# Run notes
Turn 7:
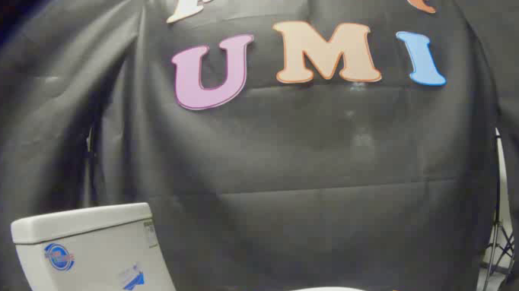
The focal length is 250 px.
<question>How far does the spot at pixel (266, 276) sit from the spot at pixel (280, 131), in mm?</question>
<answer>522</answer>
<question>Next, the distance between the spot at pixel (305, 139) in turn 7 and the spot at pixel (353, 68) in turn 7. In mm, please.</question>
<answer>336</answer>
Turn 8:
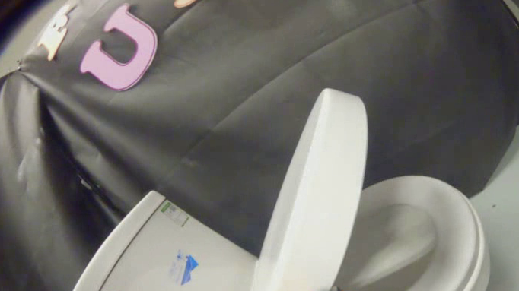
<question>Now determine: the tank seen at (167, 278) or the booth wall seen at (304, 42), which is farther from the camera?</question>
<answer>booth wall</answer>
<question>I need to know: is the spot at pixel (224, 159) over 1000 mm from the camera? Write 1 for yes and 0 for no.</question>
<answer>0</answer>
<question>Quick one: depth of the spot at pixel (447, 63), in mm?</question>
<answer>473</answer>
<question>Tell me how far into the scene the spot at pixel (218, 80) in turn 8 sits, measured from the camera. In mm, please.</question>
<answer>664</answer>
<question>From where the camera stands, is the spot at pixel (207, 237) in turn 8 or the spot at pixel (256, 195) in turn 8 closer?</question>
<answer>spot at pixel (207, 237) in turn 8</answer>
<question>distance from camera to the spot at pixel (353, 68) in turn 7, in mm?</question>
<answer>790</answer>
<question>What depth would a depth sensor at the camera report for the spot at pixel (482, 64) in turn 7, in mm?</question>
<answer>687</answer>
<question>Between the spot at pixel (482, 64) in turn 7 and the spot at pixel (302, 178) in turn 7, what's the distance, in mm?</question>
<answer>935</answer>
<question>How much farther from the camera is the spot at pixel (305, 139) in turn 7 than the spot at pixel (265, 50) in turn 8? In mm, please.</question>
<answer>161</answer>
